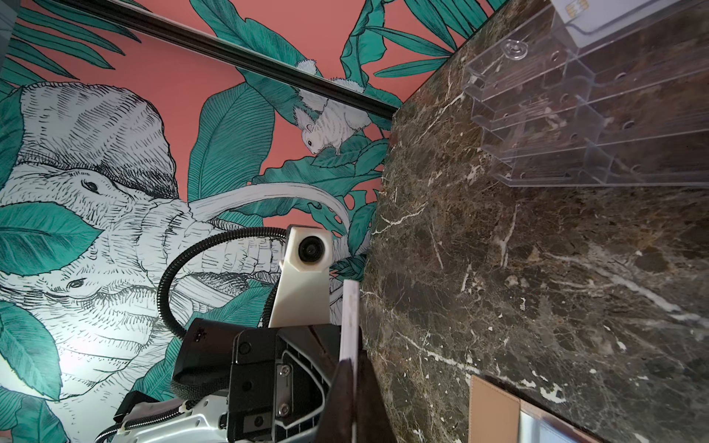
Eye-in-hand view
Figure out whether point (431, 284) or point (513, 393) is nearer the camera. point (513, 393)
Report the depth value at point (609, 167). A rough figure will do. 21 cm
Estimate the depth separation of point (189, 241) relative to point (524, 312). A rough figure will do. 41 cm
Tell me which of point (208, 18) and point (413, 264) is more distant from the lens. point (208, 18)
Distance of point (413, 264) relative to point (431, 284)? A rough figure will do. 7 cm
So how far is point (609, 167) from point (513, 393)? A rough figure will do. 22 cm
